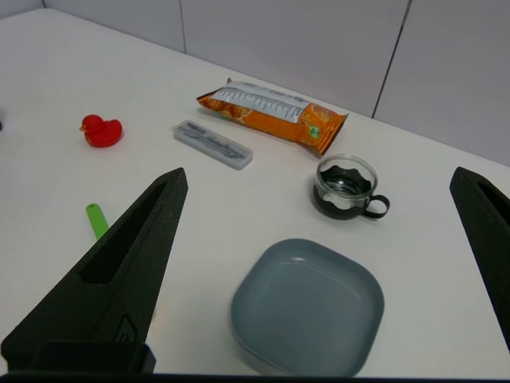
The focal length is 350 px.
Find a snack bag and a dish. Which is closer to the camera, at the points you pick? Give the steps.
Snack bag: at (272, 112), depth ≈ 51.1 cm
Dish: at (312, 346), depth ≈ 31.7 cm
Depths: 31.7 < 51.1
Closer to the camera: dish
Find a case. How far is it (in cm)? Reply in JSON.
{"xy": [212, 145], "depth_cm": 49.1}
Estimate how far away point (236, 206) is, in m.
0.431
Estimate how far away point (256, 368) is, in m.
0.301
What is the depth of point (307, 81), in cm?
61.7
